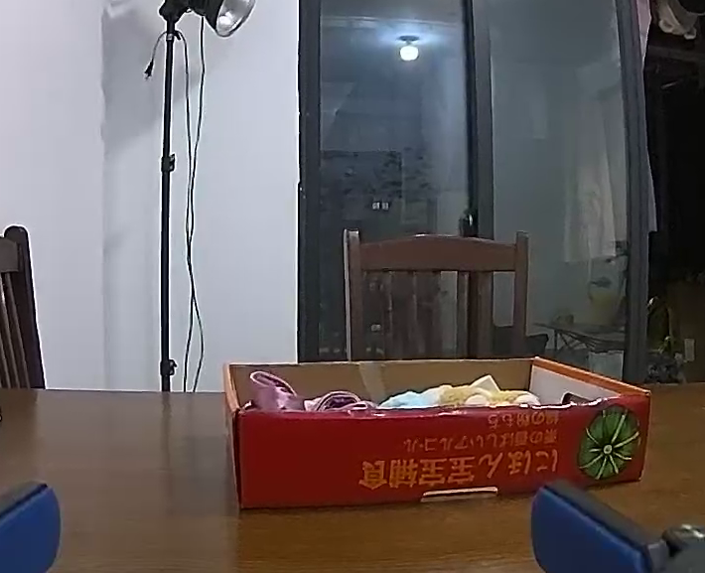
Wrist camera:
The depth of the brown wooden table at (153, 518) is 47.3 cm.
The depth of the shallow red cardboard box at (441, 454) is 52.0 cm.
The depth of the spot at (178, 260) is 217.0 cm.
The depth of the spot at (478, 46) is 236.2 cm.
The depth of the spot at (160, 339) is 219.0 cm.
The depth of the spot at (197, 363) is 219.9 cm.
